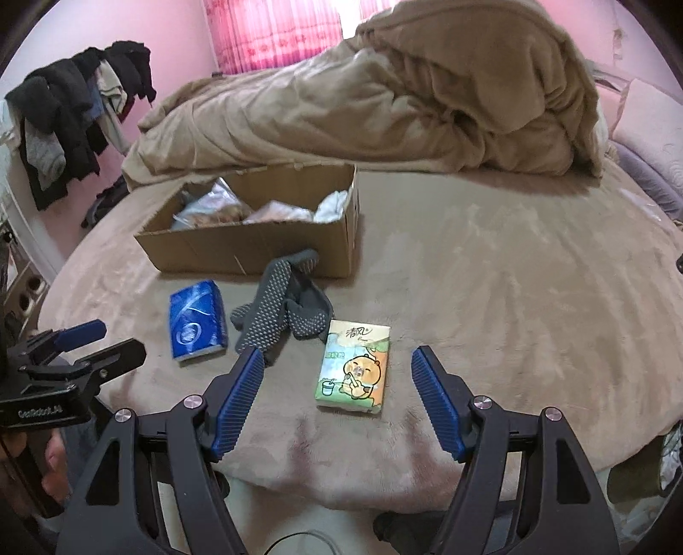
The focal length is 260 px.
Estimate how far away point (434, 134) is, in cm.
38.5
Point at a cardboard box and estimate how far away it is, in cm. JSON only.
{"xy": [243, 249], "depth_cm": 23.6}
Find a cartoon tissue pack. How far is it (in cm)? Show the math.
Location: (357, 349)
Opposite edges: (322, 362), (385, 370)
Size in the image = sqrt((385 - 322)^2 + (370 - 362)^2) = 64 px
Physical size: about 4.5 cm
Distance from the camera = focal length * physical size / size in the image = 260 * 4.5 / 64 = 18.3 cm
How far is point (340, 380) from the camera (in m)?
0.170
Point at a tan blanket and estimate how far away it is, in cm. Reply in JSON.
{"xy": [435, 85], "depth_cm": 32.8}
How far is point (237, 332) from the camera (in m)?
0.227
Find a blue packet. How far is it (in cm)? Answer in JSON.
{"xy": [195, 313], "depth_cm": 22.2}
